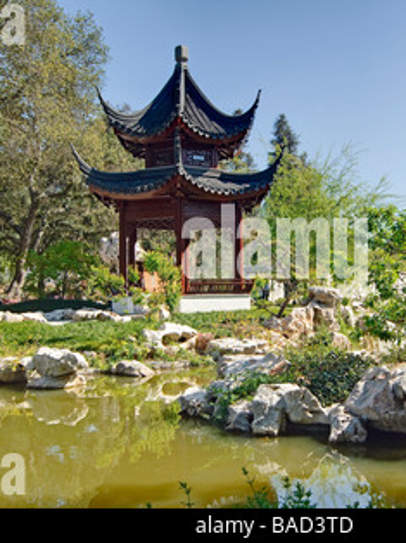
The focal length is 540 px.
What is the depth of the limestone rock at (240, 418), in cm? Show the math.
Edge pixels: (241, 400), (241, 432)
Actual size ≈ 34.0 cm
Size in pixels = 432 - 400 = 32 px
Distance = focal length * actual size / size in pixels = 540 * 34.0 / 32 = 573.8 cm
